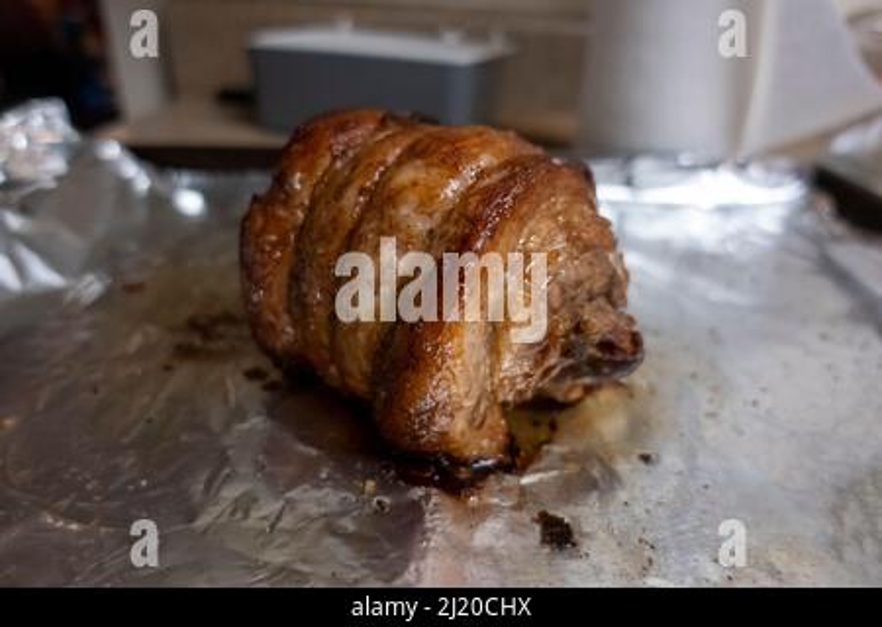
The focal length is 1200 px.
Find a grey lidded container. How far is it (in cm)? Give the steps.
Pixel: (371, 75)
Endpoints: (253, 71), (494, 77)
Span in the image = sqrt((494 - 253)**2 + (77 - 71)**2) = 241 px
Physical span ~ 15.8 cm
Distance from the camera = focal length * physical span / span in the image = 1200 * 15.8 / 241 = 78.7 cm
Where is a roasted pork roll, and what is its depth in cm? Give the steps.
Pixel: (438, 279)
Endpoints: (253, 204), (637, 357)
Span in the image = sqrt((637 - 253)**2 + (357 - 204)**2) = 413 px
Physical span ~ 17.1 cm
Distance from the camera = focal length * physical span / span in the image = 1200 * 17.1 / 413 = 49.7 cm
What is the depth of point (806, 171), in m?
0.749
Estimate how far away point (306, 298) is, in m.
0.522
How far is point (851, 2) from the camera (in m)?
0.824
